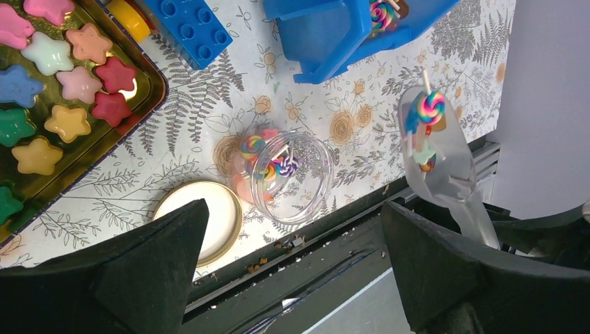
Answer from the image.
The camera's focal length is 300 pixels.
From the hand's current position, the translucent scoop is to the right.
Distance from the claw tips to the lid at (224, 205) is estimated at 0.158 m.
Along the gripper's pointing direction, the blue bin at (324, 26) lies ahead of the fingertips by 0.148 m.
The gold tray at (35, 188) lies to the gripper's left.
The jar at (296, 187) is located 0.197 m from the end effector's fingertips.
The lateral move that lines the hand up with the blue bin is 0.023 m right.
The gold tray at (35, 188) lies ahead of the gripper tips, along the gripper axis, by 0.036 m.
